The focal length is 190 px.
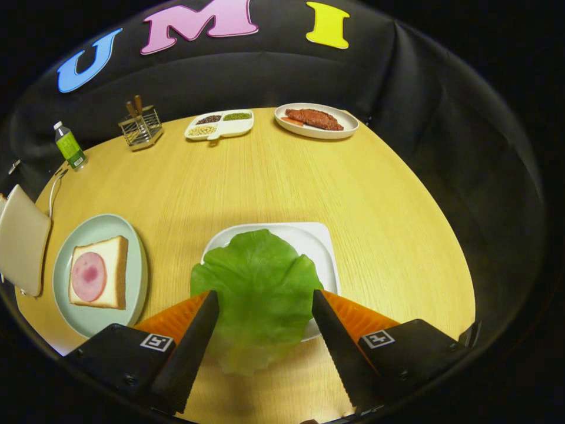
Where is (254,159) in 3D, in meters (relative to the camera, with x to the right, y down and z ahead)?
(-0.047, -0.104, 0.321)

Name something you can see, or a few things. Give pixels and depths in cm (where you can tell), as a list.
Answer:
- bread (115, 259): 15.4 cm
- toaster (20, 241)
- leafy greens (255, 288): 14.9 cm
- wooden table (268, 176): 29.0 cm
- white tray (312, 238): 20.7 cm
- divided dish (219, 124): 38.3 cm

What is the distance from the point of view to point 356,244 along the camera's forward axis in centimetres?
21.3

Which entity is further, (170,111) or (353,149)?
(170,111)

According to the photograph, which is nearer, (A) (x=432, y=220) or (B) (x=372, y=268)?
(B) (x=372, y=268)

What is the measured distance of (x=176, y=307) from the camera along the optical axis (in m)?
0.100

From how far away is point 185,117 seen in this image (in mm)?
509

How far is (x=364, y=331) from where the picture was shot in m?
0.075

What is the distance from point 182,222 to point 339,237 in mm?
195

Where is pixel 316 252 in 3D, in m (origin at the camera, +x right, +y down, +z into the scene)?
(0.036, 0.048, 0.197)

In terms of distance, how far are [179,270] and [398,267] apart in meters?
0.251

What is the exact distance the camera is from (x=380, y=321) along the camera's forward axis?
0.084m

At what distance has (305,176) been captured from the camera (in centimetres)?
29.5

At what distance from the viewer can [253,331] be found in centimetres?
12.5

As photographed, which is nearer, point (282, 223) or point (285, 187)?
point (282, 223)

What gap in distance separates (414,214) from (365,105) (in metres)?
0.615

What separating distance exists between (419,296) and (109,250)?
379mm

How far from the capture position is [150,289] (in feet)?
0.521
